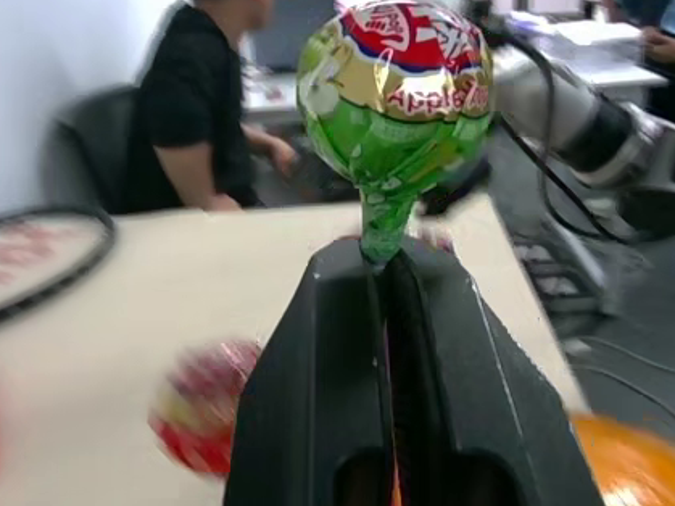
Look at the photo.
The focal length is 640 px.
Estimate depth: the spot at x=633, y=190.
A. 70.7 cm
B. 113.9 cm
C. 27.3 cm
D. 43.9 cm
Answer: D
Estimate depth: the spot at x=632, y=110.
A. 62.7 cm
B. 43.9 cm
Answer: B
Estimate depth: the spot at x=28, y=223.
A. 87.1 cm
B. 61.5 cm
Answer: A
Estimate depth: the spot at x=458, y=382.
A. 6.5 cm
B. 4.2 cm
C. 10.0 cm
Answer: A
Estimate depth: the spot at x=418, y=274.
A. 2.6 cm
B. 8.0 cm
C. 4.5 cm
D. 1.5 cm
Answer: B
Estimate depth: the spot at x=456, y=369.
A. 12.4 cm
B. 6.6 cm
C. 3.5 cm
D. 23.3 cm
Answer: B
